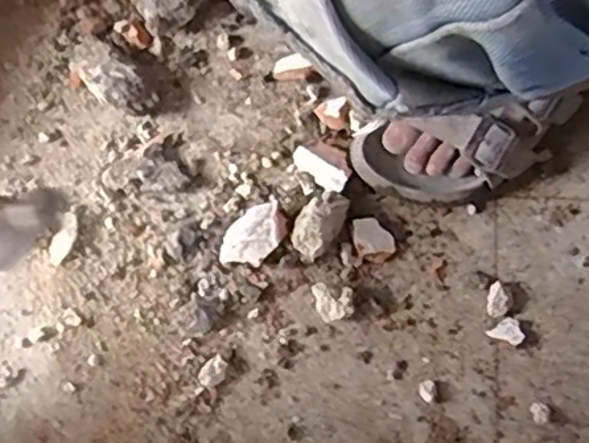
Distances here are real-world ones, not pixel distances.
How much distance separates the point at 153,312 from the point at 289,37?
0.381 metres

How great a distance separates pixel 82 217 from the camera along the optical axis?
611mm

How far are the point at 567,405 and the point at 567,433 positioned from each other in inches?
0.83

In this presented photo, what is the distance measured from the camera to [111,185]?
615 mm

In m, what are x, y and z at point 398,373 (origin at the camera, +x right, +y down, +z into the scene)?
(0.082, 0.120, 0.578)

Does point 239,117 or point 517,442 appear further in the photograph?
point 239,117

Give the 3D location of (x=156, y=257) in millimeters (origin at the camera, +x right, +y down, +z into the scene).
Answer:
(-112, 29, 602)

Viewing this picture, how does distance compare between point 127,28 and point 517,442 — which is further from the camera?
point 127,28

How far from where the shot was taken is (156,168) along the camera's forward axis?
1.993ft

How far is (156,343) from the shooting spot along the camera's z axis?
58.9 cm

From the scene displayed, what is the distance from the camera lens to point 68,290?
0.602 metres

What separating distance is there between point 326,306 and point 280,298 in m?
0.041

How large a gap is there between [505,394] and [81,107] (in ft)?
1.381

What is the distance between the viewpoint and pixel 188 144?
62.4cm

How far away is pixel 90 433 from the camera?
1.898 ft

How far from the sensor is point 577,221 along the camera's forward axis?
0.596 meters

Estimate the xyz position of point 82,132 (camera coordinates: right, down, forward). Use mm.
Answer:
(-178, -74, 627)

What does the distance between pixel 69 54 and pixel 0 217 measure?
236mm

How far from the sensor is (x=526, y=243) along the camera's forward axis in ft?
1.952

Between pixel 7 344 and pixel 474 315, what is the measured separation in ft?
1.225
